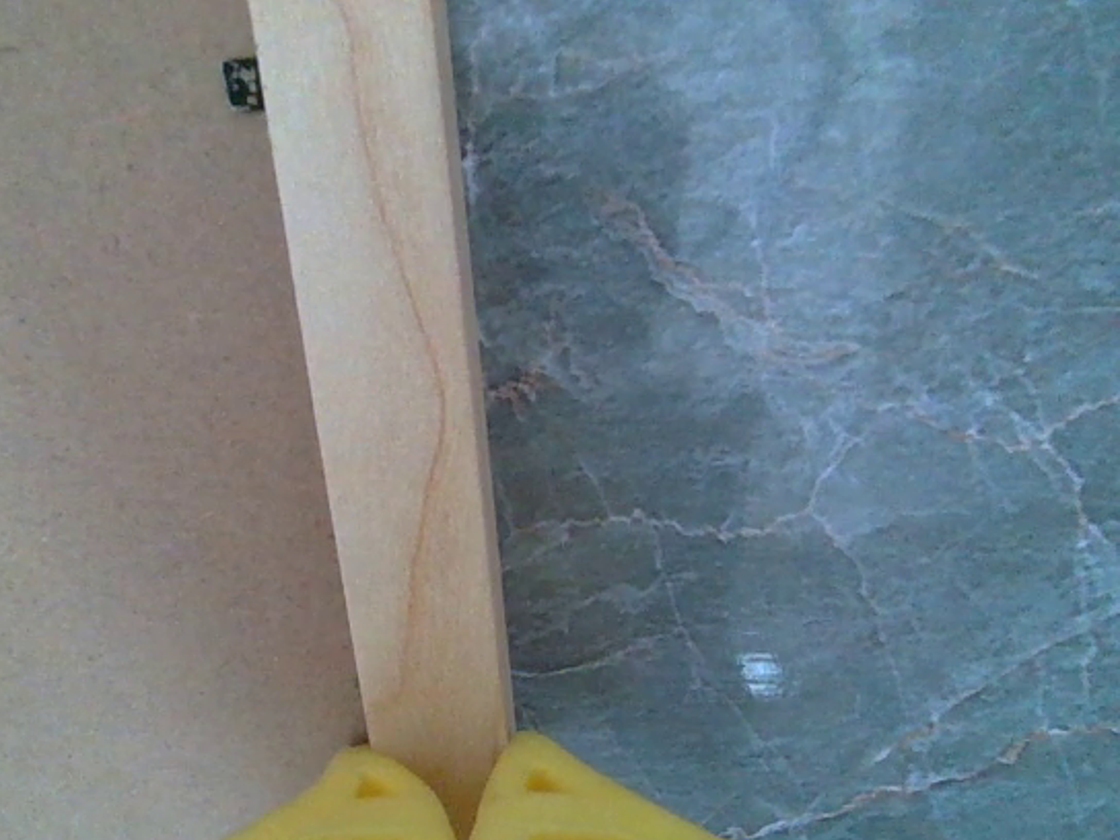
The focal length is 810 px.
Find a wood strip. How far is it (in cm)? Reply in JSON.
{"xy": [353, 68], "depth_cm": 7.0}
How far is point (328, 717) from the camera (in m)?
0.105
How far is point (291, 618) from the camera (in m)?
0.101
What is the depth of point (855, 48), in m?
0.076
